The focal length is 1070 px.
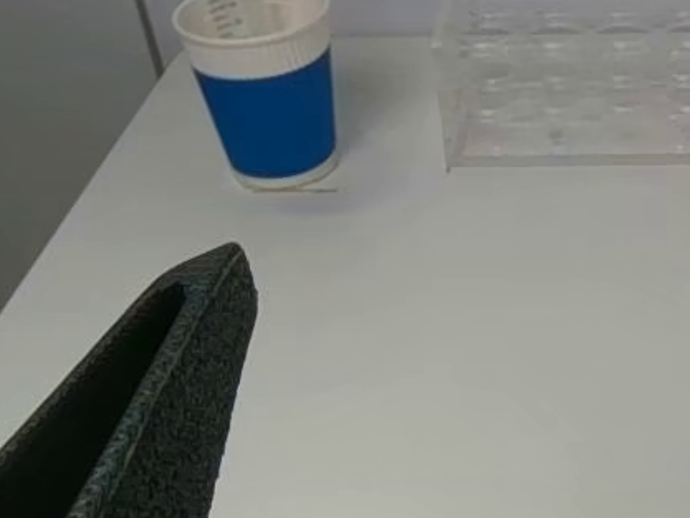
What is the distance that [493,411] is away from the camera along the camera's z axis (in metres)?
0.447

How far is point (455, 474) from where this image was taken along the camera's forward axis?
423mm

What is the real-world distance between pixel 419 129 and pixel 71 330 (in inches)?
9.02

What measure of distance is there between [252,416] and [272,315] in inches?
2.64

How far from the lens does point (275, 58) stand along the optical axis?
0.557m

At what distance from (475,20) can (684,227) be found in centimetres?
26.6

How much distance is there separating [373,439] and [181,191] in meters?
0.235

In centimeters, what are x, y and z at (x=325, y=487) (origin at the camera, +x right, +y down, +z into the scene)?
(-0.6, 9.0, 43.0)

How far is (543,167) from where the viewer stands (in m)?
0.595

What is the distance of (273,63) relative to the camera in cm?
56.0

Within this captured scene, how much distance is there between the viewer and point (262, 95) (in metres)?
0.571

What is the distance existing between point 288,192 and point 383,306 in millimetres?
123

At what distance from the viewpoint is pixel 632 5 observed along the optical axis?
70.7 centimetres

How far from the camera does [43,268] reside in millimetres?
586

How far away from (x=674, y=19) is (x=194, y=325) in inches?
26.17

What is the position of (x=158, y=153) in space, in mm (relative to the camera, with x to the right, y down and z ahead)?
(-103, -61, 668)

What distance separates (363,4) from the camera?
0.754 metres

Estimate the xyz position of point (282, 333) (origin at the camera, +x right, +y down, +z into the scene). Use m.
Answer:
(-0.026, 0.035, 0.513)
